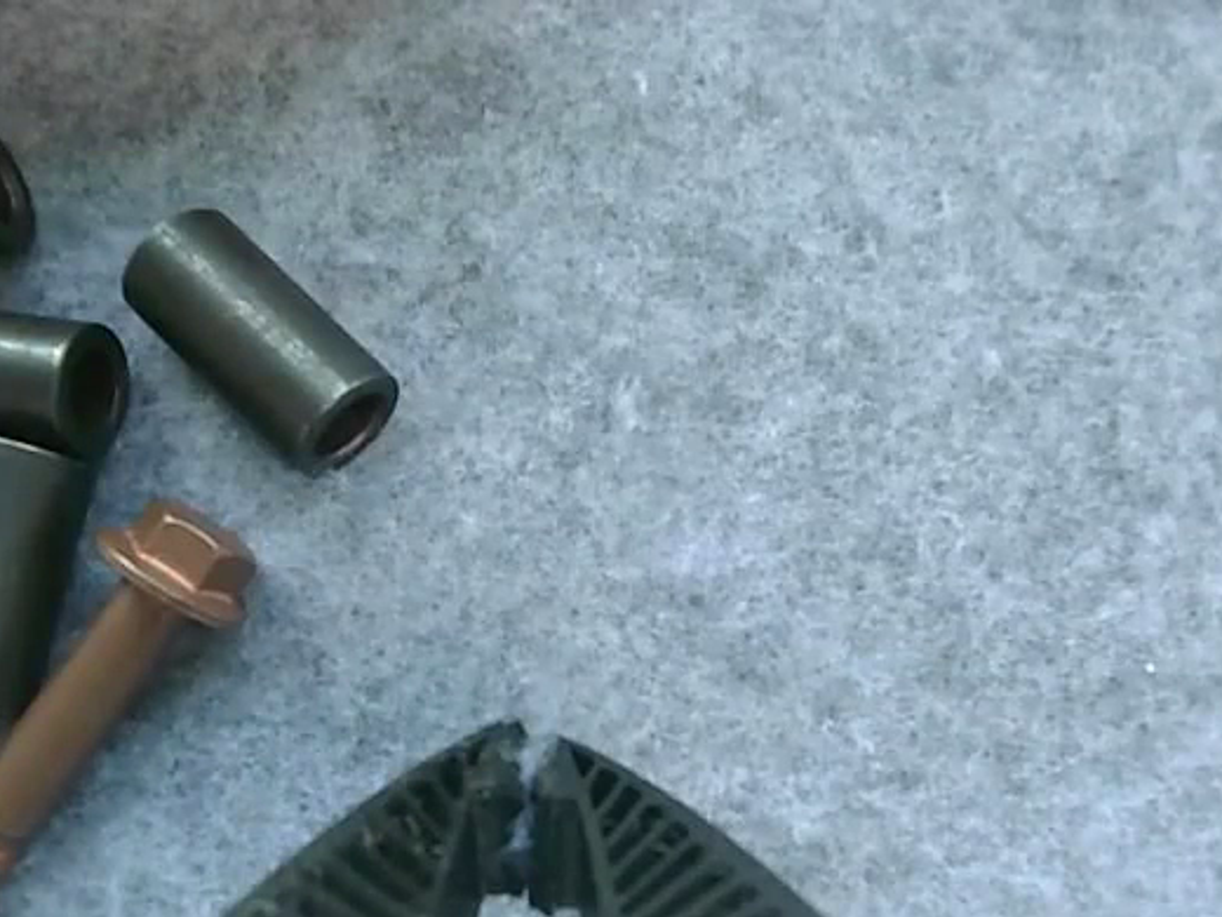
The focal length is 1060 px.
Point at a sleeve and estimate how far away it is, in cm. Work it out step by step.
Pixel: (257, 339)
Endpoints: (214, 384), (304, 291)
Size in pixels = sqrt((304 - 214)^2 + (384 - 291)^2) = 129 px
Real size ≈ 1.7 cm
Depth = focal length * real size / size in pixels = 1060 * 1.7 / 129 = 14.0 cm
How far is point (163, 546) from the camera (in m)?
0.126
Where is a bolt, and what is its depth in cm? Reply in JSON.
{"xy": [76, 697], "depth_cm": 12.7}
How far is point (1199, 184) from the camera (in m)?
0.147
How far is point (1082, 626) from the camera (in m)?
0.139
